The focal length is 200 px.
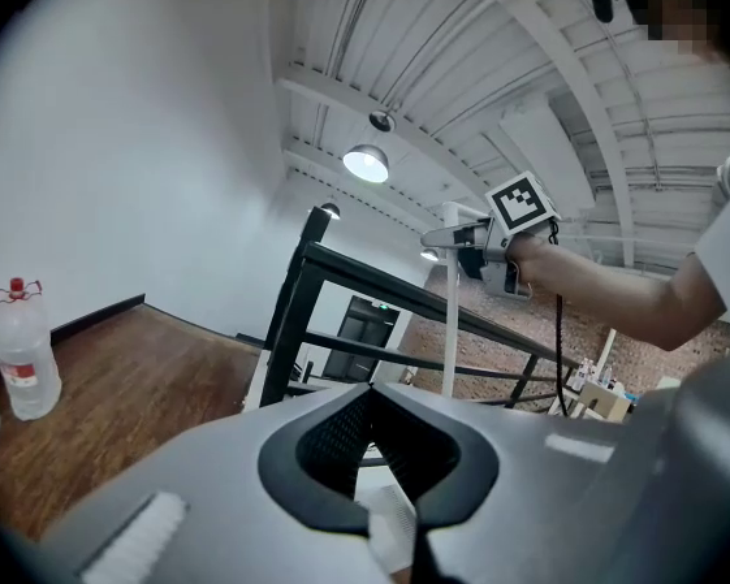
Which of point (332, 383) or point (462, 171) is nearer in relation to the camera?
point (462, 171)

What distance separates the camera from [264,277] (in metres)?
5.239

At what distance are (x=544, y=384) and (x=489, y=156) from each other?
159.40 inches

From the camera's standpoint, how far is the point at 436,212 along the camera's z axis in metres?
4.395

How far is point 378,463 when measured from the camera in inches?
28.64

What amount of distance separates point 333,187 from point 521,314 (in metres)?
5.909

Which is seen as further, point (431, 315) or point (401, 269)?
point (401, 269)

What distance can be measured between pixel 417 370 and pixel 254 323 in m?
5.278

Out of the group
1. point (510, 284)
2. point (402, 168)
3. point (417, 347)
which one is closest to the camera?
point (510, 284)

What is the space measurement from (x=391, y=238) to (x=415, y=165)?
3361 mm

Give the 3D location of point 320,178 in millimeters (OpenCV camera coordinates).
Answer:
(-1253, -3176, 5021)

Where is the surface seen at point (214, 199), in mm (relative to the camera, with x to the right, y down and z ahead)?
(-1861, -1130, 1958)

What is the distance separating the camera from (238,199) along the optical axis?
2651 millimetres

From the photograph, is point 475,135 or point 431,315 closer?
point 431,315

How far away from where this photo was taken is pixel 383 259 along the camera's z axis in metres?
6.389

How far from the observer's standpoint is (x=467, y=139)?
1924 mm

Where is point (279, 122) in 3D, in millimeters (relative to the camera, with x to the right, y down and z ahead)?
(-1379, -2679, 2410)

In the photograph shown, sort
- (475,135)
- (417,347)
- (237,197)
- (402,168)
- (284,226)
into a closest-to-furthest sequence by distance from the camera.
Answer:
(475,135) → (237,197) → (402,168) → (284,226) → (417,347)

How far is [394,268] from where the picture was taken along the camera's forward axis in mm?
6610

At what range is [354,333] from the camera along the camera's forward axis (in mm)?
6953

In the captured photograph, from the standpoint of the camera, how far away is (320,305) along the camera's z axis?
6.030 m

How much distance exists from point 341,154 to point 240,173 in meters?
2.056

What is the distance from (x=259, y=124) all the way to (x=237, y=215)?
1.500 m
